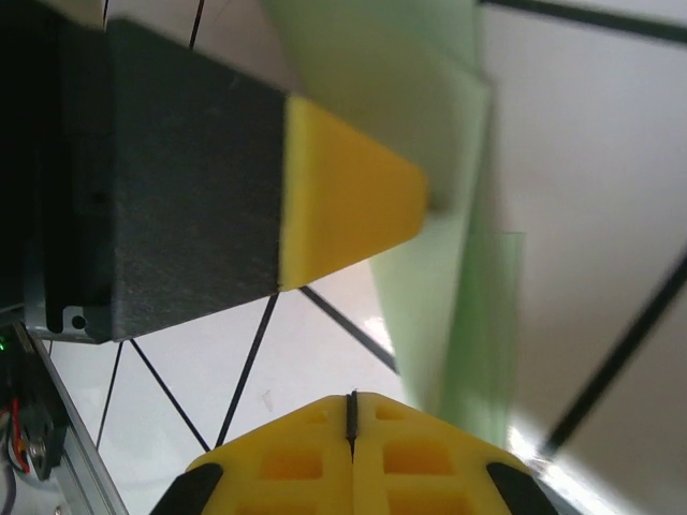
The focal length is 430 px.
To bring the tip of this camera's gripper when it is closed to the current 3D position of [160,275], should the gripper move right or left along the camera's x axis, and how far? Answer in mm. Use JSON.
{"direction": "left", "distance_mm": 35}

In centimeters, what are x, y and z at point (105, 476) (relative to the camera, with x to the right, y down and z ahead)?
(-15.4, 13.9, 27.2)

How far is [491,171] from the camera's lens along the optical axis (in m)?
0.108

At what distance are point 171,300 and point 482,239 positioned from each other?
76 mm

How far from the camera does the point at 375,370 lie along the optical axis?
0.134 m

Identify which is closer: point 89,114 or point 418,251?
point 89,114

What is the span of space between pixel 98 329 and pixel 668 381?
11.9 cm

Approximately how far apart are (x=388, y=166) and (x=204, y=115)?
0.037 meters

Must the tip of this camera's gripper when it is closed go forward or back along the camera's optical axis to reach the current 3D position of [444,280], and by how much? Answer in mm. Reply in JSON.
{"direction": "forward", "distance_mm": 24}

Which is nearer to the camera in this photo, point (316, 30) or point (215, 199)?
point (215, 199)

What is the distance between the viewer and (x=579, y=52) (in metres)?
0.094

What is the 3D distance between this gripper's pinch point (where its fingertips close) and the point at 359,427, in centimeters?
2.0

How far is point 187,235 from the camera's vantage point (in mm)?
76

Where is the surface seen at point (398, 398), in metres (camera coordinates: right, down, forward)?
(0.017, 0.041, 0.129)

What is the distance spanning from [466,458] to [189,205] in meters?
0.062

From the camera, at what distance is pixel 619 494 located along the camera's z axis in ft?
0.305

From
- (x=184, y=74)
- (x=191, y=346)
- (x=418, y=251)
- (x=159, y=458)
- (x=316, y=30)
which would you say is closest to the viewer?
(x=184, y=74)

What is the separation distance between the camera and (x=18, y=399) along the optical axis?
341mm

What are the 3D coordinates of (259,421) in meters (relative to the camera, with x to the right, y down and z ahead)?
(-0.034, 0.064, 0.171)

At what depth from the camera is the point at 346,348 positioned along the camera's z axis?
141 millimetres

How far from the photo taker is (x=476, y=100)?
0.359 ft

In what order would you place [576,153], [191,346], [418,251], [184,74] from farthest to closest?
[191,346], [418,251], [576,153], [184,74]

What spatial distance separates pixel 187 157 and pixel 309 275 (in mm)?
30

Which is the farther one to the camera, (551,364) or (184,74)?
(551,364)

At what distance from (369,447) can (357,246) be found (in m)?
0.037

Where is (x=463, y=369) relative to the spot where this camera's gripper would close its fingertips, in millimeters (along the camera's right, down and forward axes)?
(31, -5, 22)

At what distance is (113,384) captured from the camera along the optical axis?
0.260 metres
